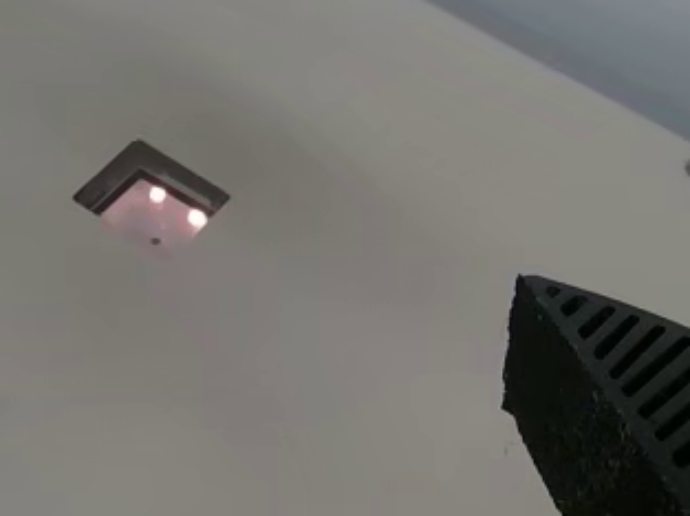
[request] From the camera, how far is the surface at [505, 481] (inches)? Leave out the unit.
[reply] 15.0
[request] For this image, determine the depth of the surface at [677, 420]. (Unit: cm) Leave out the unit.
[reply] 8.7
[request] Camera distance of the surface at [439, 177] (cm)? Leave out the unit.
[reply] 47.3
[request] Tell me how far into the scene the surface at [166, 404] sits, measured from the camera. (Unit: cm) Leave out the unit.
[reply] 37.5
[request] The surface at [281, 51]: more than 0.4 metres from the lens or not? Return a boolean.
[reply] true
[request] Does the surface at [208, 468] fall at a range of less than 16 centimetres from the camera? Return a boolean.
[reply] false
